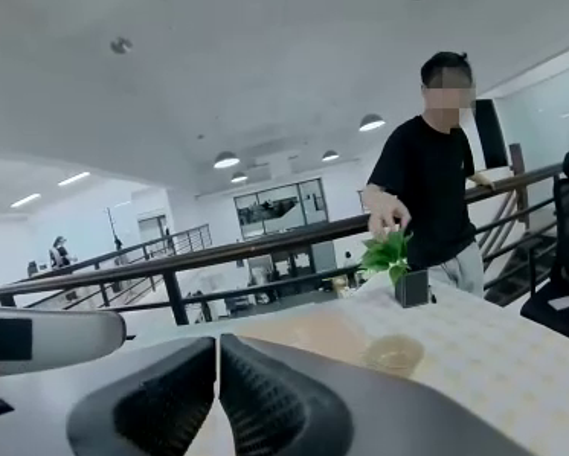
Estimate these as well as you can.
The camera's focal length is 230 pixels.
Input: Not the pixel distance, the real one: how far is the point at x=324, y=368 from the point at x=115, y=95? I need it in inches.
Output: I'd say 141 in.
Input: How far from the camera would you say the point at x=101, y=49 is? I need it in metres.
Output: I'd estimate 1.67 m.
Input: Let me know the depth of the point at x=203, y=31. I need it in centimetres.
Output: Approximately 218 cm.
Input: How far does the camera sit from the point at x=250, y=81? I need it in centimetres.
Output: 343 cm, roughly.
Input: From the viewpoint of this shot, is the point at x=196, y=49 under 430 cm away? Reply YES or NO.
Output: YES
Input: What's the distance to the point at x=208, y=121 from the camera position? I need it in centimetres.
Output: Close to 405 cm.
